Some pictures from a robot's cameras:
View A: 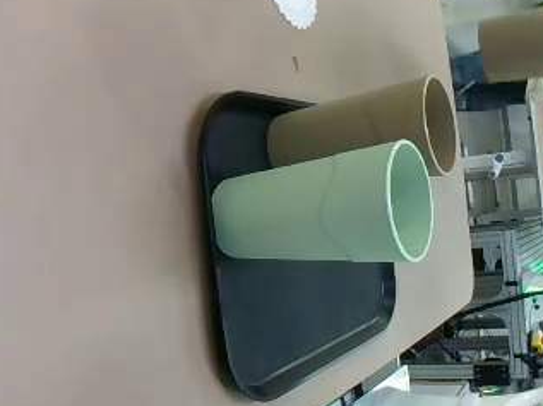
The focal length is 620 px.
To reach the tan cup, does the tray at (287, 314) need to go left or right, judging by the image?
Right
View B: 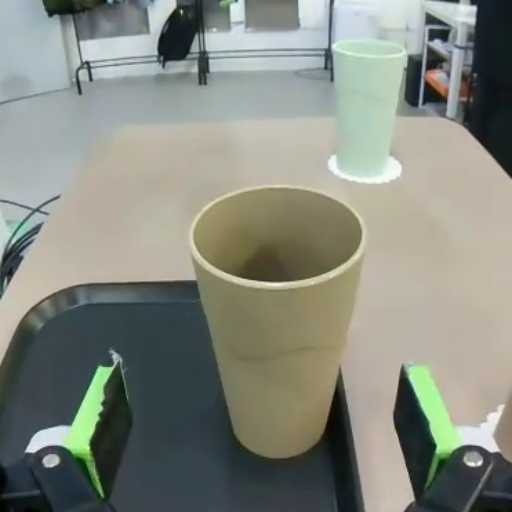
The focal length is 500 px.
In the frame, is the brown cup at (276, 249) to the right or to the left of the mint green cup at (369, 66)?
Left
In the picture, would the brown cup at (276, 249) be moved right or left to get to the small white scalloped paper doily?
Right
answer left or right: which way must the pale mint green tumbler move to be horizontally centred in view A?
Left
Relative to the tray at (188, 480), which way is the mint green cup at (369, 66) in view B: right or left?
Right
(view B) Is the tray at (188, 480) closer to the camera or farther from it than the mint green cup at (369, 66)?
Closer
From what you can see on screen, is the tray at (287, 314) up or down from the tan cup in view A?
Down
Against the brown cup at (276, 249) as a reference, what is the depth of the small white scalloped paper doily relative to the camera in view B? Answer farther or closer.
Farther
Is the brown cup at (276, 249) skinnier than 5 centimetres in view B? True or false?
False
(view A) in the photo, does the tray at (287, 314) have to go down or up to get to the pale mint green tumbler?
Up
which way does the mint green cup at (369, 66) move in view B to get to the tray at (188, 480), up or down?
Down
